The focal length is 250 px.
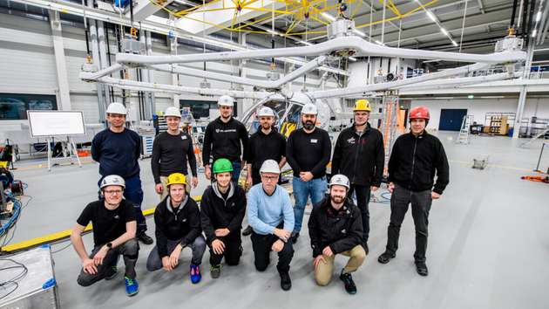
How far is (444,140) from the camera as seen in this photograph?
16.6 m

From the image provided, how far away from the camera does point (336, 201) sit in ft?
8.54

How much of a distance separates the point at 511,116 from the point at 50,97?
107 ft

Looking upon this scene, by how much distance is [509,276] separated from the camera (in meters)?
2.82

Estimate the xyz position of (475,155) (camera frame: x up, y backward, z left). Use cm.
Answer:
(-6, -1085, -880)

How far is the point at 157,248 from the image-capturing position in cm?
269

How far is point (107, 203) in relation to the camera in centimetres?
250

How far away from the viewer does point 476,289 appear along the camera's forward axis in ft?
8.58

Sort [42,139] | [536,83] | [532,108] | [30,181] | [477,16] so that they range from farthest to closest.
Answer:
1. [532,108]
2. [536,83]
3. [477,16]
4. [42,139]
5. [30,181]

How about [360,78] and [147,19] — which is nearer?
[147,19]

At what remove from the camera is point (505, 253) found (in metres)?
3.29

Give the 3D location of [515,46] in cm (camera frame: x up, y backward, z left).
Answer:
(123, -282, -275)

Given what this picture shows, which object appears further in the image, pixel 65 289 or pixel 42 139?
pixel 42 139

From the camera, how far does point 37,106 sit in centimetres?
993

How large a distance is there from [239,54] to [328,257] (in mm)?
2288

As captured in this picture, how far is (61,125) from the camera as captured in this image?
760 centimetres

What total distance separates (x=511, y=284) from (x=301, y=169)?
260cm

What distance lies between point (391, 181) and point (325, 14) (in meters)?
10.3

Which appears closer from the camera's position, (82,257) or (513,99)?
(82,257)

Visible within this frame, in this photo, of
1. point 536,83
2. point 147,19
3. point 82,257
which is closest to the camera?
point 82,257

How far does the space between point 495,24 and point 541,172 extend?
35.3ft

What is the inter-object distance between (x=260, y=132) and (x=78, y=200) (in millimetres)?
4267

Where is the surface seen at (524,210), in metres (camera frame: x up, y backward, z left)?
(-1.09, -4.80, -4.84)
